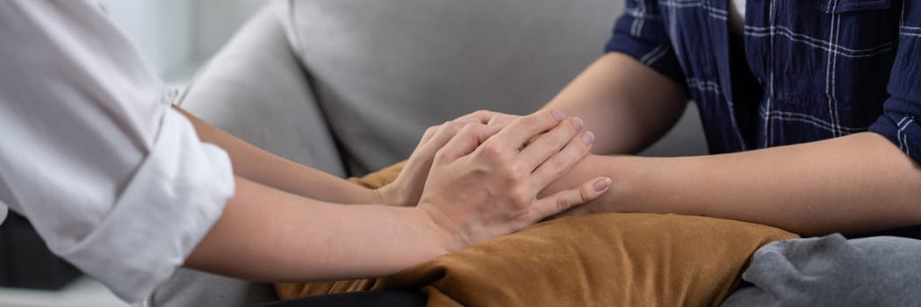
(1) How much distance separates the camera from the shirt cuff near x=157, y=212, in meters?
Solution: 1.286m.
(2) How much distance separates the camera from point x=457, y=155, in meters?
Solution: 1.625m.
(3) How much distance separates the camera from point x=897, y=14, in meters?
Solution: 1.644m.
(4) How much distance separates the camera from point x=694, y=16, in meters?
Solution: 1.873m.
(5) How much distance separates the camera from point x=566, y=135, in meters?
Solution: 1.689m.
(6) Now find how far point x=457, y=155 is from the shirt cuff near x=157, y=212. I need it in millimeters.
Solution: 423mm.
